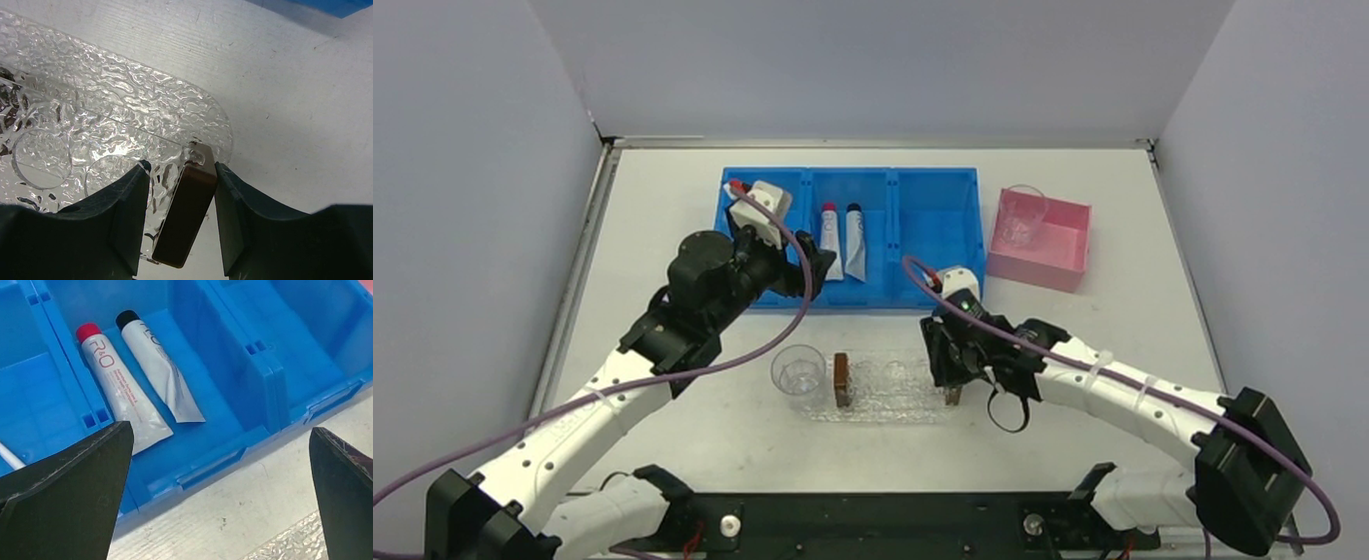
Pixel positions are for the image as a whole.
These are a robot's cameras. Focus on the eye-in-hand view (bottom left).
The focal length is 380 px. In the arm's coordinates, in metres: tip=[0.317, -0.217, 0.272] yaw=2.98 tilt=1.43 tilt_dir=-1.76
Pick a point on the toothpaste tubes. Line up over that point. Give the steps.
Toothpaste tubes: pixel (132, 385)
Spot straight below the gripper: (190, 544)
Error right in the image ~ -0.073 m
Error up in the image ~ 0.151 m
Image right, in the arm's axes = (cos(yaw), sin(yaw)) = (cos(2.98), sin(2.98)) = (-0.987, 0.161)
Image up, in the arm's axes = (-sin(yaw), cos(yaw)) = (-0.161, -0.987)
Move = error right * image right + error up * image up = -0.073 * (-0.987, 0.161) + 0.151 * (-0.161, -0.987) = (0.048, -0.161) m
New position = tip + move = (0.317, -0.217) + (0.048, -0.161) = (0.365, -0.378) m
Distance to move = sqrt(0.048**2 + (-0.161)**2) = 0.168 m
Lined up before moving (within 0.02 m)? 0.168 >= 0.02, so no
